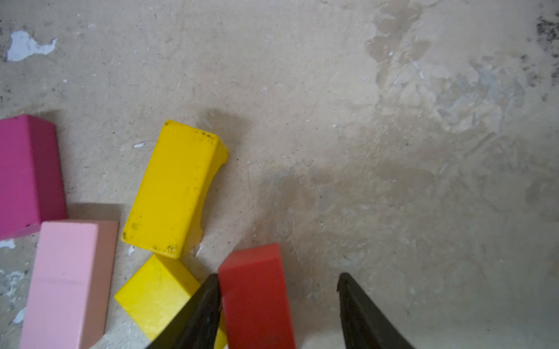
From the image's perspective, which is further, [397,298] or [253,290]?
[397,298]

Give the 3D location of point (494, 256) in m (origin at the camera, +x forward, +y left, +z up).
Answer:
(0.125, -0.137, -0.049)

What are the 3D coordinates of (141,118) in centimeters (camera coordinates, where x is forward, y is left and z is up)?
(12.7, 8.9, 3.3)

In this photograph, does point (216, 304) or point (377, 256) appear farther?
point (377, 256)

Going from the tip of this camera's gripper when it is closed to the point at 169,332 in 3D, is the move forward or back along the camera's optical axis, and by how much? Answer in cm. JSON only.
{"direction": "back", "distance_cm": 3.1}

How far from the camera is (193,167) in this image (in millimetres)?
95

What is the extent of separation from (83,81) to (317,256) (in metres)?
0.184

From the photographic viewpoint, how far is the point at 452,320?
11.9 centimetres

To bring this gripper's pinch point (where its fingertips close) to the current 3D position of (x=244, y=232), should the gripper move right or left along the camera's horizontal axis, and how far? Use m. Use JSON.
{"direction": "left", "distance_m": 0.020}

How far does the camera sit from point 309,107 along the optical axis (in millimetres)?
133

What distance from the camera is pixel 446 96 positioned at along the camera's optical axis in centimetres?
13.8

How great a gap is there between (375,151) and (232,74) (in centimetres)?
10.7

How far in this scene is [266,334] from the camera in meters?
0.083

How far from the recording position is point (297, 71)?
13.6 centimetres

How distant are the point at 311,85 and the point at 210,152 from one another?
83mm

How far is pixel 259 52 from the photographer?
137 millimetres

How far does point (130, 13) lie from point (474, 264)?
0.905 feet

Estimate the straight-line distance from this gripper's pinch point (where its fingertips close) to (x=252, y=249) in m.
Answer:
0.027

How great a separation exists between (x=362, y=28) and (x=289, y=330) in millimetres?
181

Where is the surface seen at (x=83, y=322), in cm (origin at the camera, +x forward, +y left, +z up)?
(10.0, 10.0, -7.1)

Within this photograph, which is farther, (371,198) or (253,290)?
(371,198)

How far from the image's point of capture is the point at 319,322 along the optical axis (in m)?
0.115

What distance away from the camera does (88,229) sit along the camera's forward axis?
0.342ft

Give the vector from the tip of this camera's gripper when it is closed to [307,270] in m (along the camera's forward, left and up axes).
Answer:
(0.025, -0.018, -0.005)

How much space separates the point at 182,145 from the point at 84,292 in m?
0.089
